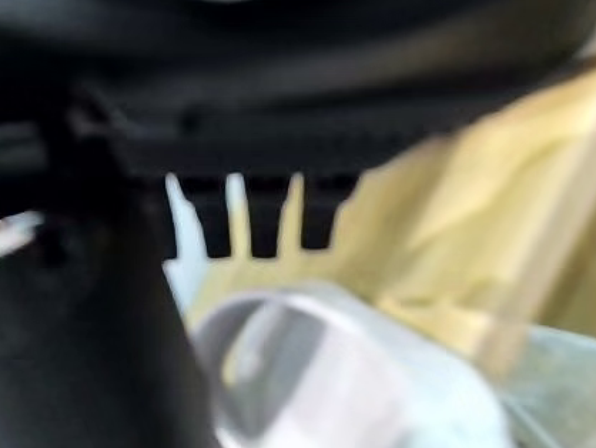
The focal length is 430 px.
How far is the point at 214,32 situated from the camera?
4.7 centimetres

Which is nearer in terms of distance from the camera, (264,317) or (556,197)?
(556,197)

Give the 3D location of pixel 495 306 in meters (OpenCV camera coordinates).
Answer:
(0.062, 0.026, 0.140)

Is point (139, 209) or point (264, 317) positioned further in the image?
point (264, 317)

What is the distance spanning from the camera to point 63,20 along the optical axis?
0.145ft

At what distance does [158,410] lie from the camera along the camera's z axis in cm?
6.6

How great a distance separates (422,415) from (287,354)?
3.31 inches

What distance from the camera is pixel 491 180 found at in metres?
0.172

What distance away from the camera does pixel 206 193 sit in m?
0.106

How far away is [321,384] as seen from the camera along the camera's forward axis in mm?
175

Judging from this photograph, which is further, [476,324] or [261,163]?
[476,324]

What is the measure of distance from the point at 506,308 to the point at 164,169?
11.7cm

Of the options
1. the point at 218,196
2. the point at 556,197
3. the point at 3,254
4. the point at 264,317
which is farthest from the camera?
the point at 264,317

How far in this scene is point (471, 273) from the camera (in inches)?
6.19

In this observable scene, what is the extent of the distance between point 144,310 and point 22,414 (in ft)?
0.071

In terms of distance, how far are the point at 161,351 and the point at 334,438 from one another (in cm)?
11.5

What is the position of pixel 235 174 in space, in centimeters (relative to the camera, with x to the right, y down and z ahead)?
(-1.0, -0.8, 6.8)

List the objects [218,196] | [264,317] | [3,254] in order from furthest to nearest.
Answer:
1. [264,317]
2. [218,196]
3. [3,254]

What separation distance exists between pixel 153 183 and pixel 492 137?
0.144 meters

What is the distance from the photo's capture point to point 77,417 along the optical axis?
57 millimetres

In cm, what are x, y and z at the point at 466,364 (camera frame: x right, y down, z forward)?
(5.3, 4.5, 13.8)

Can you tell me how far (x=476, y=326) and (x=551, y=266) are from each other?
28 millimetres

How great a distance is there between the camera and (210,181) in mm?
103
